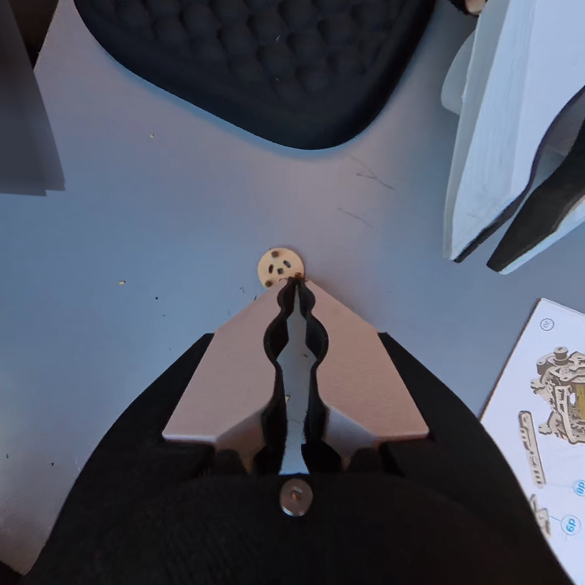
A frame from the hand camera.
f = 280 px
Which one is deeper in the image, point (409, 343) or point (429, 515)?
point (409, 343)

Relative to the camera, is point (85, 277) farther off than point (382, 329)?
yep

depth from camera for point (294, 102)
about 14.1 centimetres

As seen in the photo, which lies farther from the camera: point (480, 143) or point (564, 526)?
point (564, 526)

